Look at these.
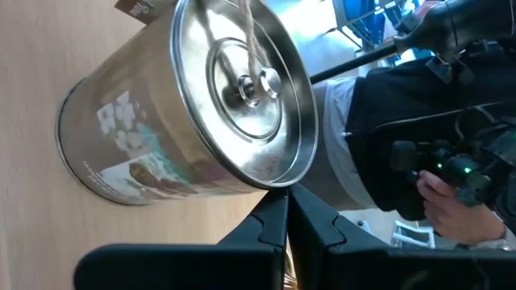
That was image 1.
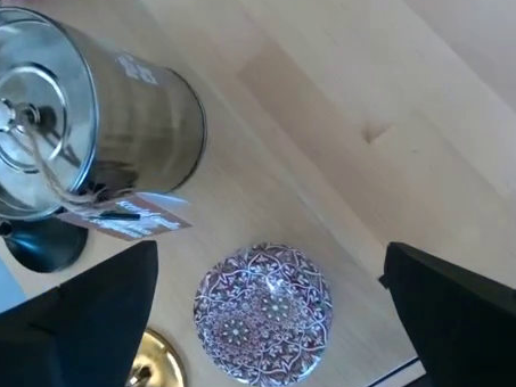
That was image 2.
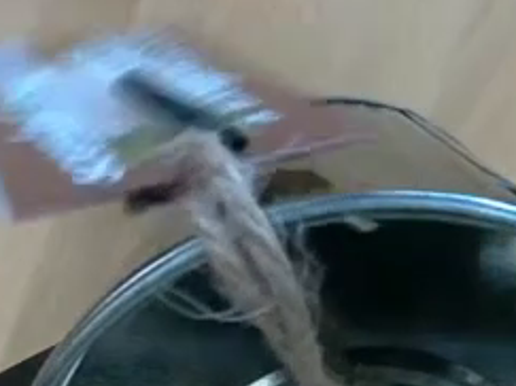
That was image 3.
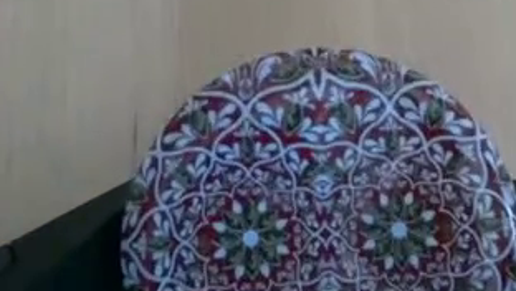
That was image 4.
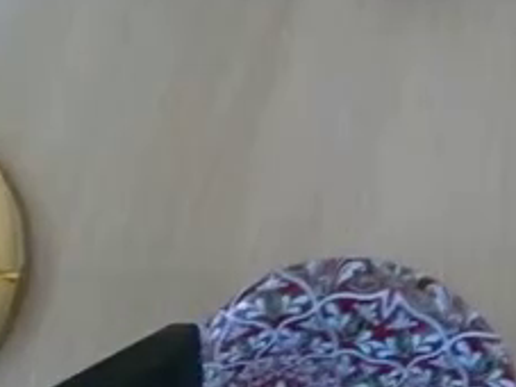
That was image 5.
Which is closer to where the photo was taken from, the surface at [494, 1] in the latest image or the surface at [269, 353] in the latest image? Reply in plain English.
The surface at [269, 353] in the latest image is nearer.
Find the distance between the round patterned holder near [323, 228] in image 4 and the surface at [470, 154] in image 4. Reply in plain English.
They're about 2.6cm apart.
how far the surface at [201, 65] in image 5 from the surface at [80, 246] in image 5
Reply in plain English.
They're about 9.3cm apart.
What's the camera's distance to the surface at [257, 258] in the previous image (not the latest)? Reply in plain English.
Approximately 8.1cm.
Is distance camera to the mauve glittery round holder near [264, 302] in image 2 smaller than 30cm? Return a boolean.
True
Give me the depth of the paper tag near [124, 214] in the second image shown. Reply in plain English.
The camera is 14.4cm from the paper tag near [124, 214] in the second image shown.
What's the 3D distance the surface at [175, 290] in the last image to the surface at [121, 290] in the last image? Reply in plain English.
Straight line: 2.3cm.
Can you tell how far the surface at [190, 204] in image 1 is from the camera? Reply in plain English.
It's about 17.9cm away.
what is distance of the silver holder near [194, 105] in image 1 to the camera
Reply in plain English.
7.4cm from the camera.
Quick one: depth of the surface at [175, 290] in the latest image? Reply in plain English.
About 31.6cm.
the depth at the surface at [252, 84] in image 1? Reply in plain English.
About 9.5cm from the camera.
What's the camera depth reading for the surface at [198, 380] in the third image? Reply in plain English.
About 7.8cm from the camera.
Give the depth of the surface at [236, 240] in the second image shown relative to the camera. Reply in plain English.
Roughly 20.4cm from the viewpoint.
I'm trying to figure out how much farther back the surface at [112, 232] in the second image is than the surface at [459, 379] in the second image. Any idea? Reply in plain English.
by 7.4cm
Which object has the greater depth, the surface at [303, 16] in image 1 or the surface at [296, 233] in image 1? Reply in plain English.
The surface at [303, 16] in image 1 is further.
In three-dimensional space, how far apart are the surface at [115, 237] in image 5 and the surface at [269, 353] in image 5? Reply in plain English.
20.9cm
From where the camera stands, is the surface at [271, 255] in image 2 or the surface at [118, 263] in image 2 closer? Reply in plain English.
The surface at [118, 263] in image 2, it seems.
